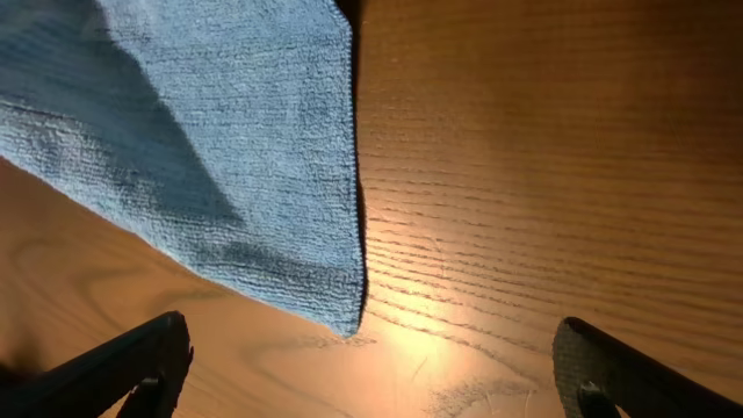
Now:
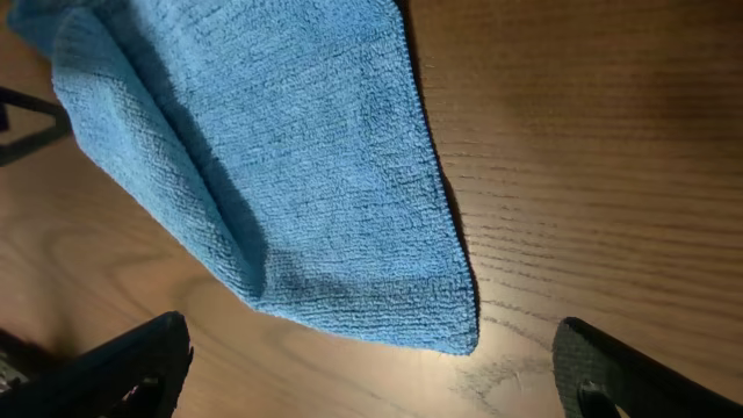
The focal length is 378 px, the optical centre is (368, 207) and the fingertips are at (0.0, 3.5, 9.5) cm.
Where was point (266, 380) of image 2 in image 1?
[240, 399]
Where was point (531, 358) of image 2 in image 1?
[500, 380]
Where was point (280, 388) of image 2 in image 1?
[254, 407]
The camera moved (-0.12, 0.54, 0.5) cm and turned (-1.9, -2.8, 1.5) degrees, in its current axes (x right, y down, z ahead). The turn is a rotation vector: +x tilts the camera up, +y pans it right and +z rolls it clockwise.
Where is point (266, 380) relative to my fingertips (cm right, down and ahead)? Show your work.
In image 1: (240, 399)
Lens distortion: small
Without the rotation = (240, 399) rotated by (1.9, 2.8, -1.5) degrees = (267, 384)
Parallax in y = 384 - 380 = 4 px, too small to triangulate
Depth by eye ≈ 27.8 cm
Right of the camera = (x - centre x) · depth / focal length = (266 - 368) · 27.8 / 378 = -7.5 cm
Down from the camera = (y - centre y) · depth / focal length = (380 - 207) · 27.8 / 378 = 12.7 cm
From the fingertips = (right, down, depth) - fingertips = (-7.5, 12.7, 27.8) - (0.0, 3.5, 9.5) = (-7.5, 9.2, 18.3) cm
Between the fingers? no
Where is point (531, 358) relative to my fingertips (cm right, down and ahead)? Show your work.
In image 1: (500, 380)
Lens distortion: small
Without the rotation = (500, 380) rotated by (1.9, 2.8, -1.5) degrees = (523, 364)
Parallax in x = 523 - 531 = -8 px, too small to triangulate
Depth by eye ≈ 17.8 cm
Right of the camera = (x - centre x) · depth / focal length = (531 - 368) · 17.8 / 378 = 7.7 cm
Down from the camera = (y - centre y) · depth / focal length = (358 - 207) · 17.8 / 378 = 7.1 cm
From the fingertips = (right, down, depth) - fingertips = (7.7, 7.1, 17.8) - (0.0, 3.5, 9.5) = (7.7, 3.6, 8.3) cm
Between the fingers? no
